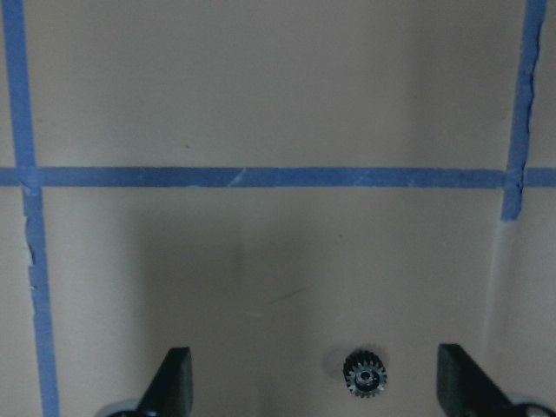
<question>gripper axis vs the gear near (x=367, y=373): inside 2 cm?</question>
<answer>no</answer>
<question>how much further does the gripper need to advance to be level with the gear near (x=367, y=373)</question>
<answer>About 0.05 m.</answer>
